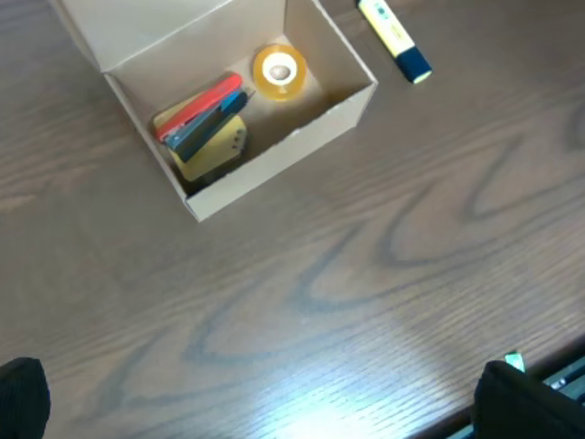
1. If a line-scan sensor read this frame column by column starting from the left edge, which would it capture first, the lid or the yellow tape roll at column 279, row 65?
Options: the yellow tape roll | the lid
the lid
2. If the camera were rotated 180 degrees about its viewing axis, would the lid appear to the right of the gripper?
Options: yes | no
yes
